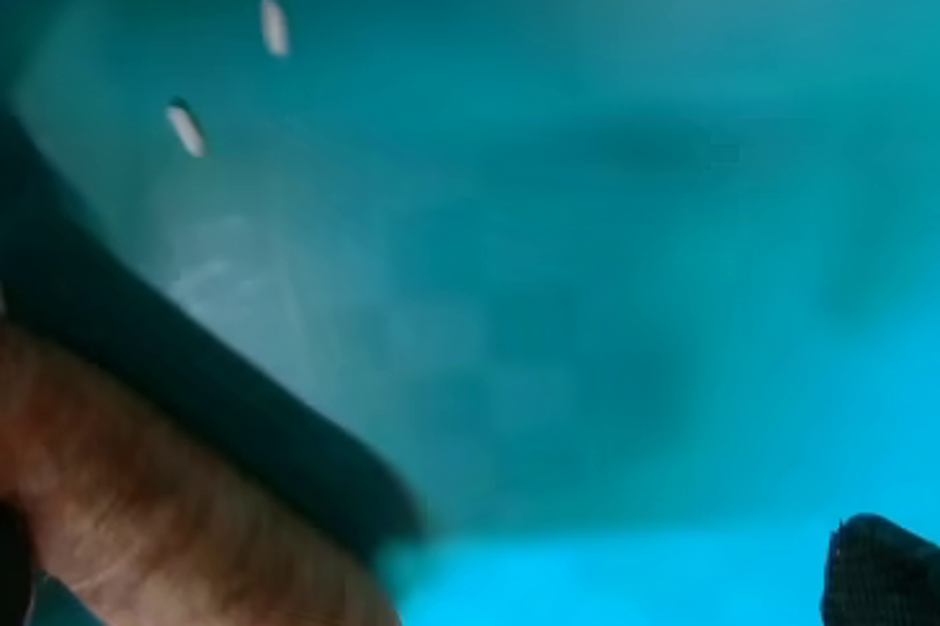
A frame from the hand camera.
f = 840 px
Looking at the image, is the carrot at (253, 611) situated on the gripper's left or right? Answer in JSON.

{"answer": "left"}

